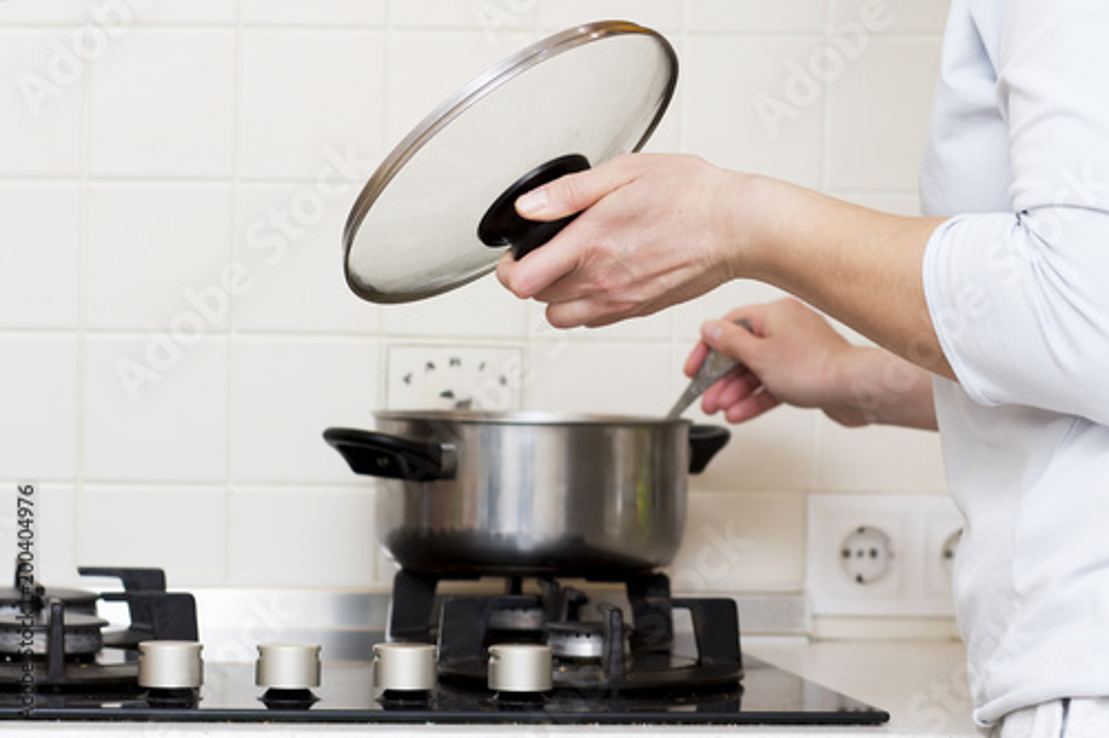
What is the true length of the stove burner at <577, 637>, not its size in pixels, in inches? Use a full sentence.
The length of the stove burner at <577, 637> is about 8.8 inches.

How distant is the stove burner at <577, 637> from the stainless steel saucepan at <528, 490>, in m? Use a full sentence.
The stove burner at <577, 637> lies at a distance from the stainless steel saucepan at <528, 490> of about 0.118 meters.

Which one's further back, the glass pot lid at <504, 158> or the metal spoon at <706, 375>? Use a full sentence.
In this photo, of the glass pot lid at <504, 158> and the metal spoon at <706, 375>, the more distant one is the metal spoon.

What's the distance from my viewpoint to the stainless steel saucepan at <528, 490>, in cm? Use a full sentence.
Looking through the camera, the stainless steel saucepan at <528, 490> is about 146.9 centimeters away.

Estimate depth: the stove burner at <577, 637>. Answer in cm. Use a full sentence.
In this image, the depth of the stove burner at <577, 637> is roughly 139.9 centimeters.

